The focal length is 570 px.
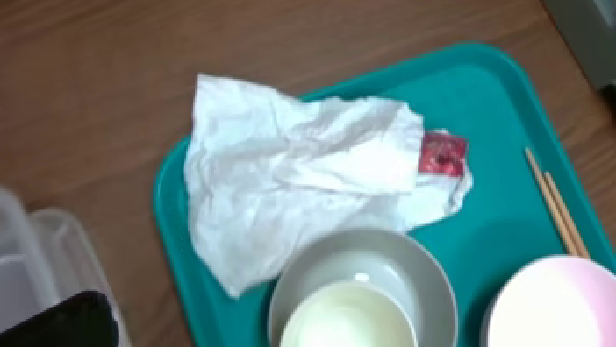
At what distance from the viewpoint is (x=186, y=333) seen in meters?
0.41

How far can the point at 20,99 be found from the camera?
433 millimetres

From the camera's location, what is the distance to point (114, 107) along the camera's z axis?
0.44m

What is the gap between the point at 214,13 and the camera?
457 mm

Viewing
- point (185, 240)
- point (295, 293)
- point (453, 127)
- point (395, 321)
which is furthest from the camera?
point (453, 127)

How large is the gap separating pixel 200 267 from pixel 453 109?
0.737ft

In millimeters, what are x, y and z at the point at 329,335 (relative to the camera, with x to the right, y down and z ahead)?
(13, 90, 327)

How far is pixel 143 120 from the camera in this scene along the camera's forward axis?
436mm

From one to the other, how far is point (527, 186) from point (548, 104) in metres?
0.08

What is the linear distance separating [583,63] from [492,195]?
0.492ft

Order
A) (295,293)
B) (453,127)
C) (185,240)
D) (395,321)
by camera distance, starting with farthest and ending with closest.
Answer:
1. (453,127)
2. (185,240)
3. (295,293)
4. (395,321)

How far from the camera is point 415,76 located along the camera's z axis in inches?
17.68

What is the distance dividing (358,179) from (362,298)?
9.5 cm

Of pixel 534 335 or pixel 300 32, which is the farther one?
pixel 300 32

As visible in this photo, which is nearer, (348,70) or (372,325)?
(372,325)

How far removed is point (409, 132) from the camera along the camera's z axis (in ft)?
1.30

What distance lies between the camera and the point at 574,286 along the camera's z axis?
0.39 m

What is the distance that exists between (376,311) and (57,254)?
220 millimetres

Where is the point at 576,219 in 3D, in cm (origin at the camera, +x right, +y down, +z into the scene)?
(21.3, 3.8, 43.2)

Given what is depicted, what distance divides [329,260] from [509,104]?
203mm

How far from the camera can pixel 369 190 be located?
395 mm

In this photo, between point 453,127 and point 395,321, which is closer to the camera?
point 395,321

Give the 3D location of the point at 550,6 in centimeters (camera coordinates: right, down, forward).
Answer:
(21.5, -14.9, 47.3)
